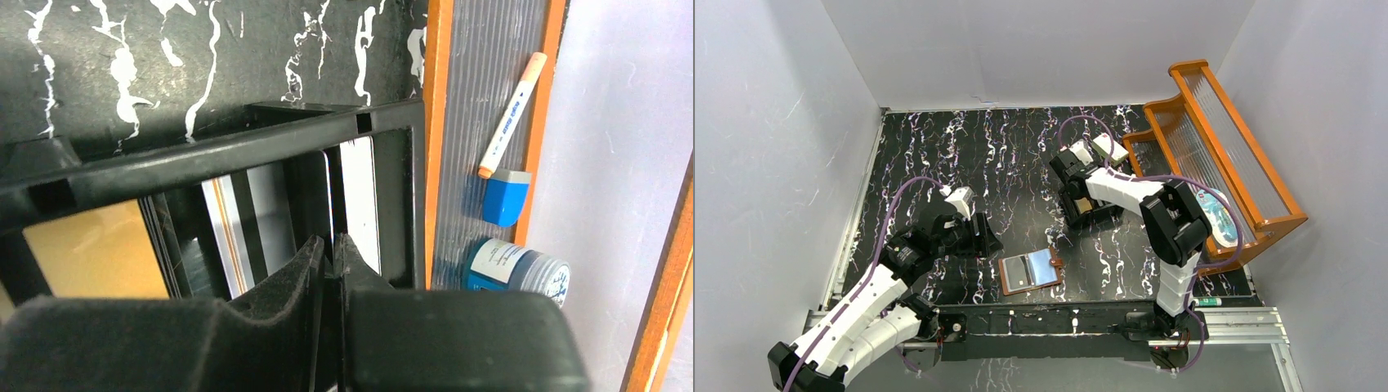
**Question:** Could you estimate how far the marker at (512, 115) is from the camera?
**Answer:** The marker at (512, 115) sits about 11.8in away.

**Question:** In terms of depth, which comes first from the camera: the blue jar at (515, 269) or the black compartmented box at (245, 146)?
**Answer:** Going with the black compartmented box.

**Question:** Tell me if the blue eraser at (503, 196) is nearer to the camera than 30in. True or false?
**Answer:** true

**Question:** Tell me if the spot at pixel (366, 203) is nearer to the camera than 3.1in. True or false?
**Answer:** false

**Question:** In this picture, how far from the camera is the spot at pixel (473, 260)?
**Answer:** It's 12.8in away.

